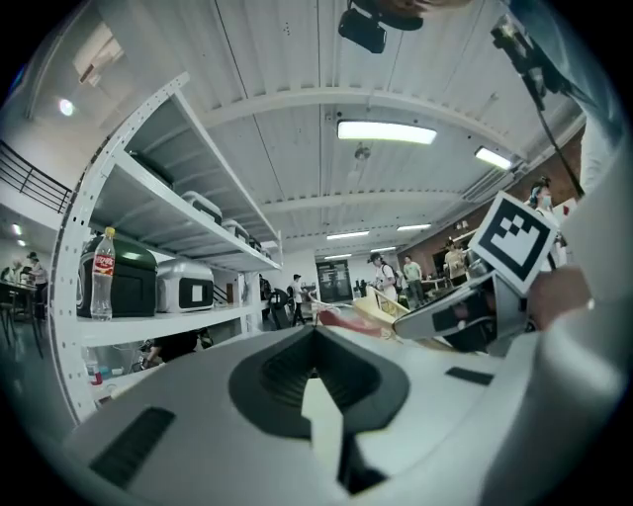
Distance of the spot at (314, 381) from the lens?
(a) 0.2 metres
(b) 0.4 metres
b
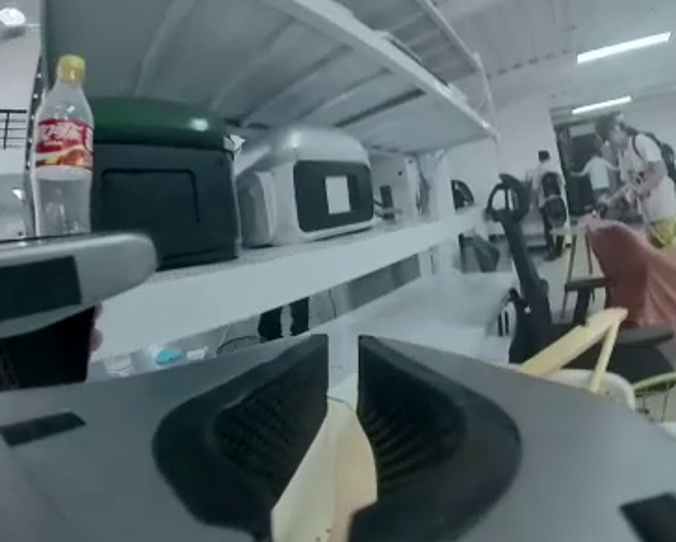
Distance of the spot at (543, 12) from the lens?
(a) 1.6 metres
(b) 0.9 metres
a
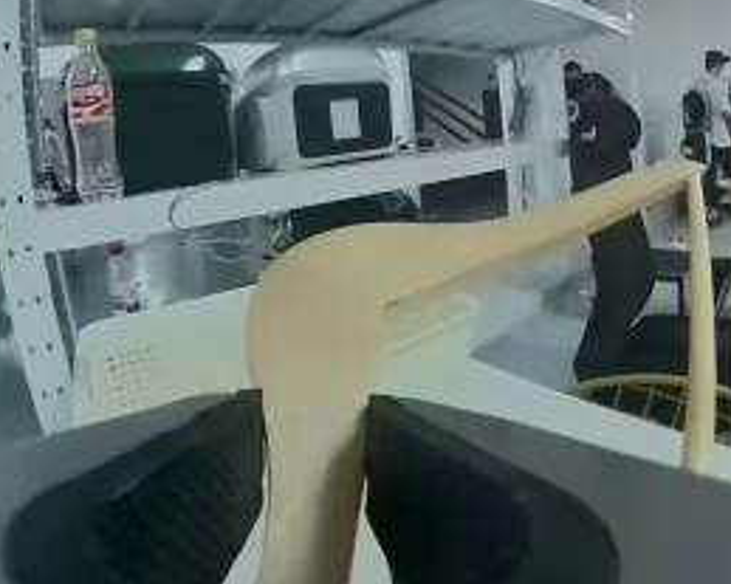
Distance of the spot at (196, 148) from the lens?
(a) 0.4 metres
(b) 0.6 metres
b
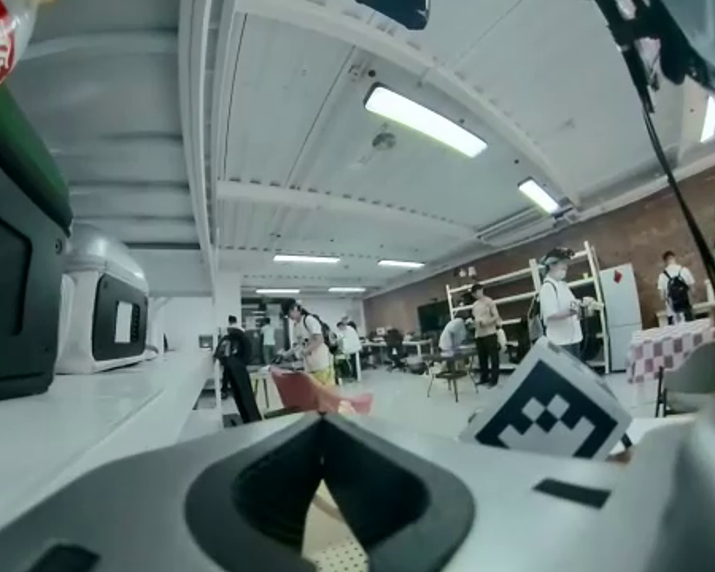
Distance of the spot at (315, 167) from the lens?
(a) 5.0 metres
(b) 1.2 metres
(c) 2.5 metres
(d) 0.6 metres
c
